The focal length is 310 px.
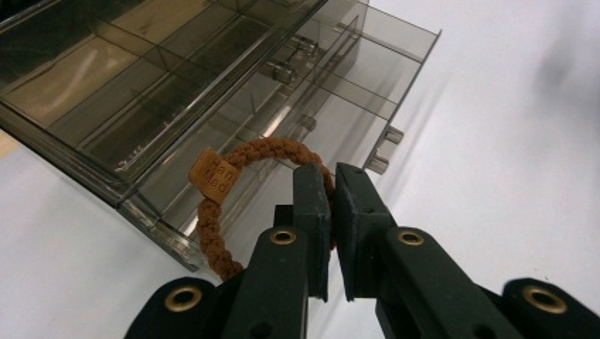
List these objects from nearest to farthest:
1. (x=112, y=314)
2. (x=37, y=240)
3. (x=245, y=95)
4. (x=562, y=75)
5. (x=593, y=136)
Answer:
(x=245, y=95), (x=112, y=314), (x=37, y=240), (x=593, y=136), (x=562, y=75)

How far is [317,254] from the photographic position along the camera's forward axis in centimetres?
7.8

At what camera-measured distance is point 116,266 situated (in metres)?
0.197

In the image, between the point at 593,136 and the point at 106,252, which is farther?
the point at 593,136

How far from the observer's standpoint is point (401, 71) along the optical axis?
11.65 inches

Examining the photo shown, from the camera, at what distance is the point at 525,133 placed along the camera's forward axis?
26.2 centimetres

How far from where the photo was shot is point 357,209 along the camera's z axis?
7.8 cm

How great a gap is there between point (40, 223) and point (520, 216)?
34.1 centimetres

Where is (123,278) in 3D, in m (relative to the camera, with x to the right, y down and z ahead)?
(-0.112, 0.069, 0.194)

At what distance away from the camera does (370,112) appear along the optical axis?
269 mm

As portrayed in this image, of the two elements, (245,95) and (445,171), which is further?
(445,171)

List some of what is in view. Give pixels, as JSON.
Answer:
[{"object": "brown braided bracelet", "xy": [262, 151]}]

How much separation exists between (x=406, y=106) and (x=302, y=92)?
110mm

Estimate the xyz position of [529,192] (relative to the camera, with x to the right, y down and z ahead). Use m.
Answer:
(0.176, 0.018, 0.234)

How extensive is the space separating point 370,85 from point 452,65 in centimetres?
9.0

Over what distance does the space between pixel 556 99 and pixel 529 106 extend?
3.0 centimetres

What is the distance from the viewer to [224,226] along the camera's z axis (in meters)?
0.211

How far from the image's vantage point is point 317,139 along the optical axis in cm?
25.5
